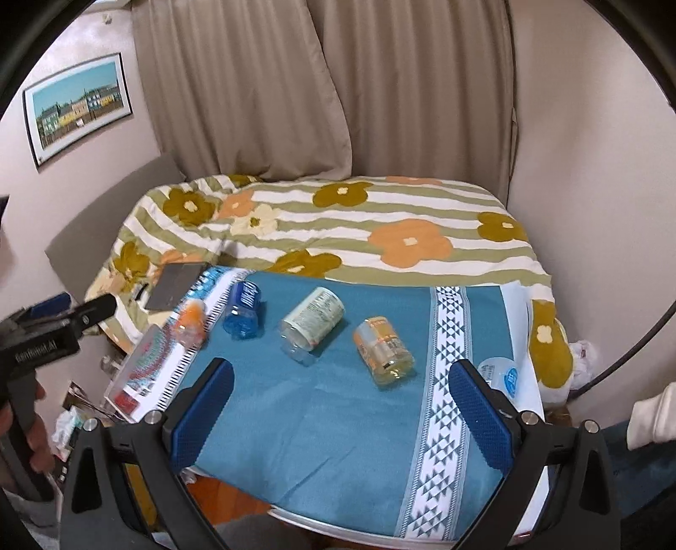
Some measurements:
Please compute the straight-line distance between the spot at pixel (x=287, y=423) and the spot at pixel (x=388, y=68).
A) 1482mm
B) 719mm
A

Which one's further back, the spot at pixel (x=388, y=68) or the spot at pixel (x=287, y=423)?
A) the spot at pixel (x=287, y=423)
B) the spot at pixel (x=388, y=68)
B

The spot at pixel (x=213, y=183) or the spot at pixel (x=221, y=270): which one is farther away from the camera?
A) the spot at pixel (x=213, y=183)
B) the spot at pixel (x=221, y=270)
A

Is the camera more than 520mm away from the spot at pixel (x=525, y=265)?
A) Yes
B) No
A

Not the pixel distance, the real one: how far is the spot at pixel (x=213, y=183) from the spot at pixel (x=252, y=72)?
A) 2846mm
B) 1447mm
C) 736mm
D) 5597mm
C

